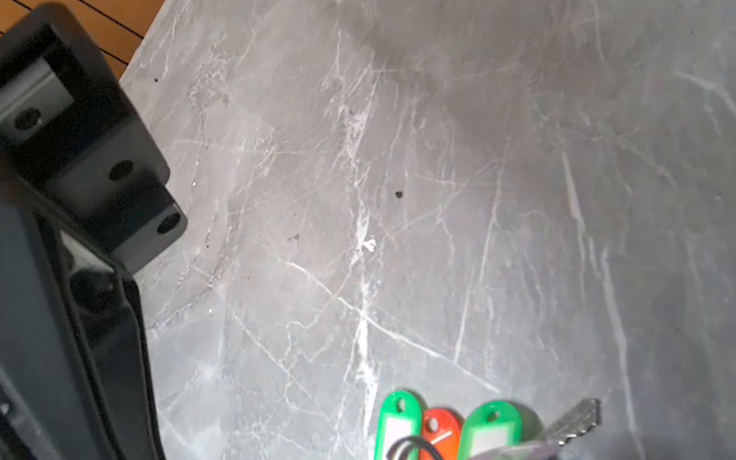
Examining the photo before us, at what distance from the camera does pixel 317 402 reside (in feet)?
0.94

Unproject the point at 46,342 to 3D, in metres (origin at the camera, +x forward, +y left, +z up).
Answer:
(0.088, 0.055, -0.019)

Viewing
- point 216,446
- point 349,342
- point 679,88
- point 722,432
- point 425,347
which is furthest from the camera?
point 216,446

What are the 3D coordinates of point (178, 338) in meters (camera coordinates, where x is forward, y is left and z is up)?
(0.374, 0.130, -0.071)

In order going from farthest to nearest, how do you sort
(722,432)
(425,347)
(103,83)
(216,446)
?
(216,446)
(425,347)
(722,432)
(103,83)

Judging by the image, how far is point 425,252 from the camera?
0.28 meters

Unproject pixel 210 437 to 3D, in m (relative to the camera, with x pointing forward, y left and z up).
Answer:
(0.326, 0.094, -0.117)

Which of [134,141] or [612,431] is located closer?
[134,141]

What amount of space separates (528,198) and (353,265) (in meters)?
0.09

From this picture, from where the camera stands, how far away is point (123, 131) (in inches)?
4.61

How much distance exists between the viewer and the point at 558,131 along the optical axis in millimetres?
259

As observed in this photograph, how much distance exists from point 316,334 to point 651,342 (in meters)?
0.14

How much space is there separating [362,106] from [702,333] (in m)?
0.18

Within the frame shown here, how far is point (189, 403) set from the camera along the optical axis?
1.140ft

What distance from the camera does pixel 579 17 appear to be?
0.882 feet

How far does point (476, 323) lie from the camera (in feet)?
0.83

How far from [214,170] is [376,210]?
157 millimetres

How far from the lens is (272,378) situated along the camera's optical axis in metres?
0.31

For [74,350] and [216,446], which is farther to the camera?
[216,446]

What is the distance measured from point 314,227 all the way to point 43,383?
241 mm

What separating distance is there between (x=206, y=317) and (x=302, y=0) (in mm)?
213

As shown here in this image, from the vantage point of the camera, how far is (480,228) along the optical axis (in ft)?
0.87

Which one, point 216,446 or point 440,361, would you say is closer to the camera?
point 440,361
